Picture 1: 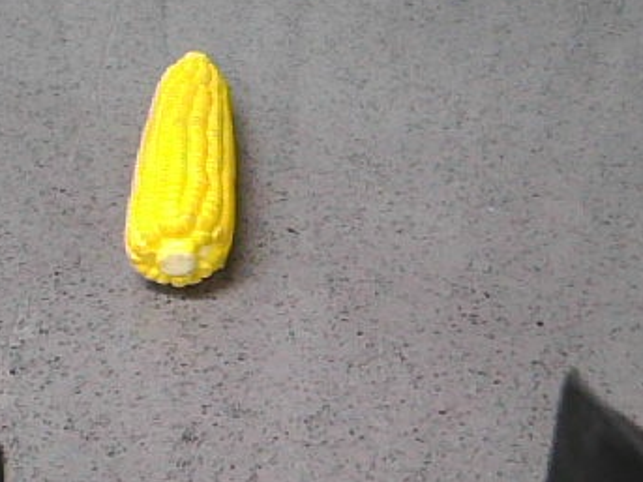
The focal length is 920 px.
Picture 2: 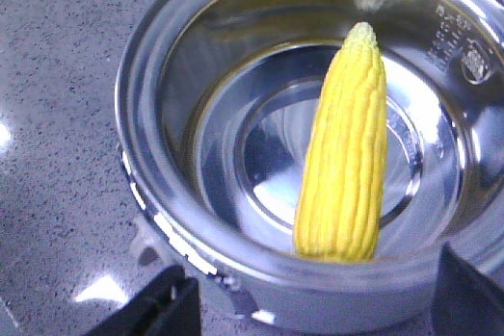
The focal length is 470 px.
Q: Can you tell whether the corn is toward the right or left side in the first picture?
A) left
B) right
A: A) left
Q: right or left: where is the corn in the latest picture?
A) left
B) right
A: B) right
